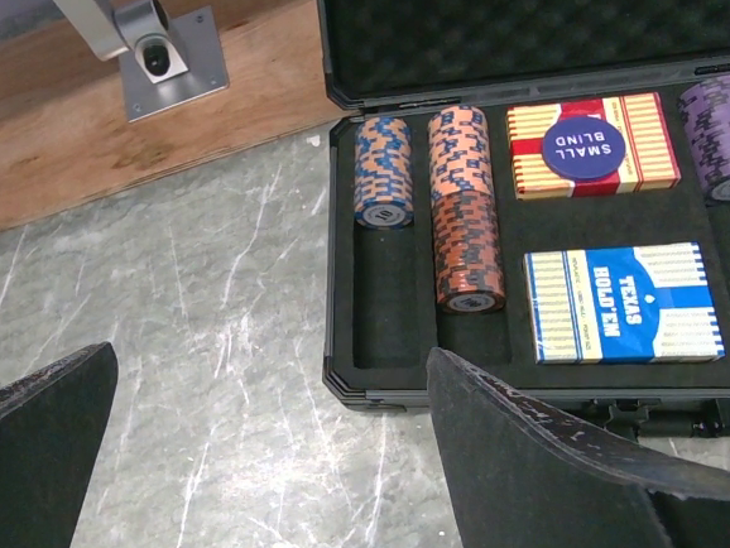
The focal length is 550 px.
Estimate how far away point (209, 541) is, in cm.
38.5
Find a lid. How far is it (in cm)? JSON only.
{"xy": [428, 39], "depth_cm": 38.6}
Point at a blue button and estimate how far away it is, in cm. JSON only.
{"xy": [585, 147], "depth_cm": 33.4}
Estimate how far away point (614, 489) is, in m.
0.065
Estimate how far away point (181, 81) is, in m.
0.499
